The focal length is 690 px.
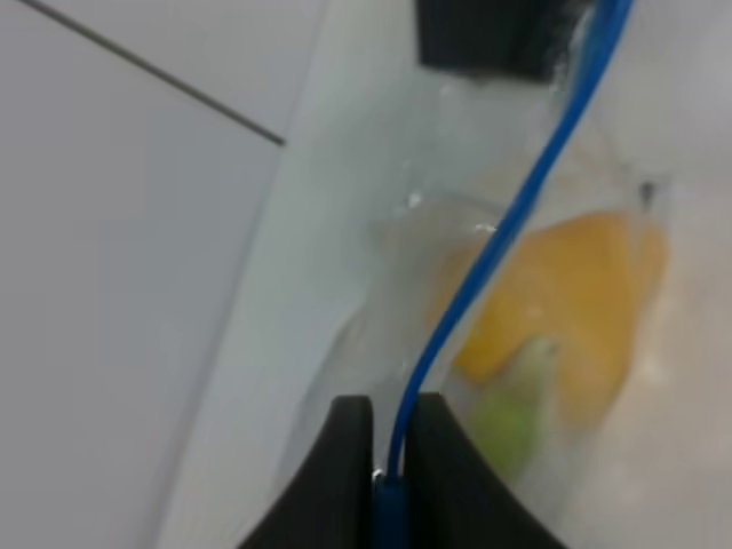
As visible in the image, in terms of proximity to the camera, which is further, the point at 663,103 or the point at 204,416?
the point at 204,416

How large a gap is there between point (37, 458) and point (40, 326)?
7.6 cm

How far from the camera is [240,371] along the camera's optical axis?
18.64 inches

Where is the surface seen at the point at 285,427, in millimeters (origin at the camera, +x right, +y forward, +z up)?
(-53, 423, -90)

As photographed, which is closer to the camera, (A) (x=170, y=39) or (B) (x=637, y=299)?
(B) (x=637, y=299)

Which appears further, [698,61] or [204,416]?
[204,416]

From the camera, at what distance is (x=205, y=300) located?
47.6cm

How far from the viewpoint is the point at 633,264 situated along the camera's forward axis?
32.2cm

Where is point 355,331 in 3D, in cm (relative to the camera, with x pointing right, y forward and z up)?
(-1.0, 41.4, -3.1)

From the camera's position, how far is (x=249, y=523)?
0.414 meters

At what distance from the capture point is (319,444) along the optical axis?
0.102 m

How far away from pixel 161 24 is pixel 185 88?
0.133 feet

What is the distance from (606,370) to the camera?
0.309 metres

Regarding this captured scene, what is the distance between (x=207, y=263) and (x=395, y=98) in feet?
0.550

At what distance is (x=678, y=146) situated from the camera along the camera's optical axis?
0.334 m

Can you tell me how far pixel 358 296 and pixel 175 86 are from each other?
18.2 centimetres

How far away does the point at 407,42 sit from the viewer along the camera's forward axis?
456 mm

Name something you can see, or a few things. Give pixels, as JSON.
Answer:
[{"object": "orange-yellow fruit", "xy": [578, 303]}, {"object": "blue zip strip", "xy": [503, 228]}, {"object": "clear plastic bag", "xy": [343, 343]}]
